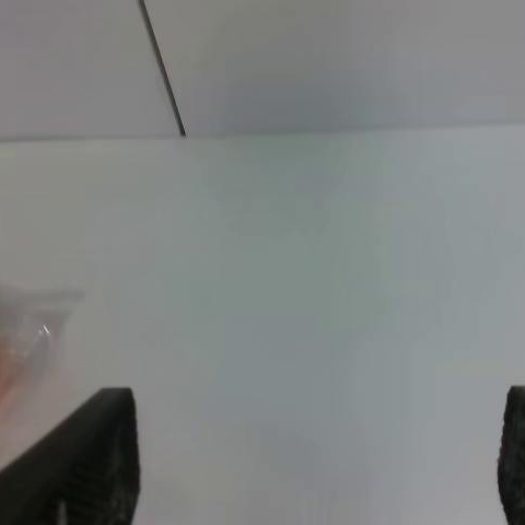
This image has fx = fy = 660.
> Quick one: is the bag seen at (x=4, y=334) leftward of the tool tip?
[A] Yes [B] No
[A]
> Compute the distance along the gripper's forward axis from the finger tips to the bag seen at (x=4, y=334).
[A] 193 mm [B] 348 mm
[B]
